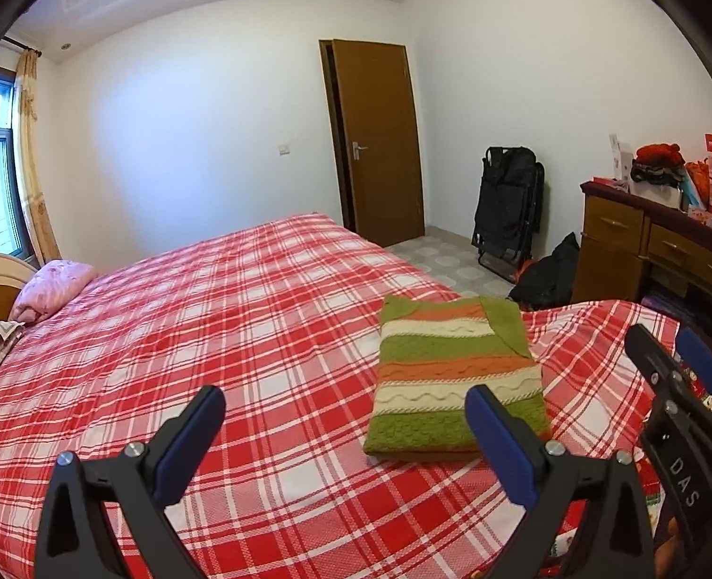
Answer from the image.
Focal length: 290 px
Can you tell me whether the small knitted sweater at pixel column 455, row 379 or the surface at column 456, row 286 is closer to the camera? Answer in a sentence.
That's the small knitted sweater at pixel column 455, row 379.

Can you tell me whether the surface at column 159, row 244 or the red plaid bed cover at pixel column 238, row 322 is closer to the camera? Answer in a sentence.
That's the red plaid bed cover at pixel column 238, row 322.

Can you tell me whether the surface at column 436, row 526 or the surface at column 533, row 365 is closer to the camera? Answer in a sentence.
That's the surface at column 436, row 526.

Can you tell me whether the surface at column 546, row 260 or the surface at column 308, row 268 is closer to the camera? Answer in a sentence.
That's the surface at column 308, row 268.

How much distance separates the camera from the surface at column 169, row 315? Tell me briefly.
Roughly 63.5 centimetres.

